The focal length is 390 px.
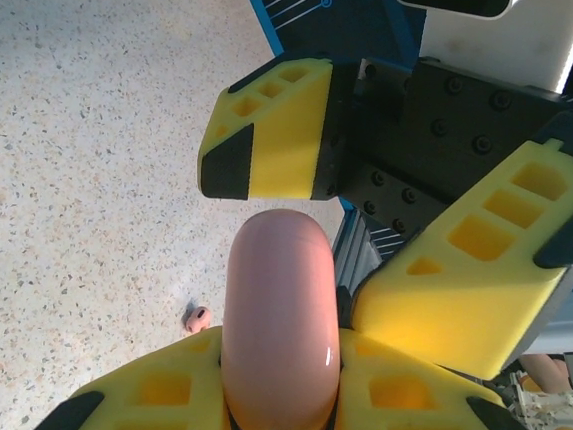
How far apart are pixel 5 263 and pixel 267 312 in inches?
8.63

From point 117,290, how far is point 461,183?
9.26 inches

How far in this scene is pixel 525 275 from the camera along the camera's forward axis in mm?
77

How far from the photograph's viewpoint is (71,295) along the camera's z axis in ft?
0.80

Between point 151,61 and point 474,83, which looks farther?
point 151,61

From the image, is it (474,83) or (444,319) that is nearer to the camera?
(444,319)

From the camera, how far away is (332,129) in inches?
6.20

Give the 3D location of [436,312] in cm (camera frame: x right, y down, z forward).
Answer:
(3.1, 2.0, 8.2)

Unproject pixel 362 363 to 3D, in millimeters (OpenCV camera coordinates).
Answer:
(14, 27, 70)

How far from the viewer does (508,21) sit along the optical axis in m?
0.13

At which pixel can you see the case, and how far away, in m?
[280,319], 0.062 m

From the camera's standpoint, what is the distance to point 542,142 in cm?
10.0

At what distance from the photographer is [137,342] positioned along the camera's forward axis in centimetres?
27.8

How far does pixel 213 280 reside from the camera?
36.4 cm

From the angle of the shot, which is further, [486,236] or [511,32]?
[511,32]

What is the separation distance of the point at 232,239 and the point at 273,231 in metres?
0.34

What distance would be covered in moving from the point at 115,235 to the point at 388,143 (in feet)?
0.69

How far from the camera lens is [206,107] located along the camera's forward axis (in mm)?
419
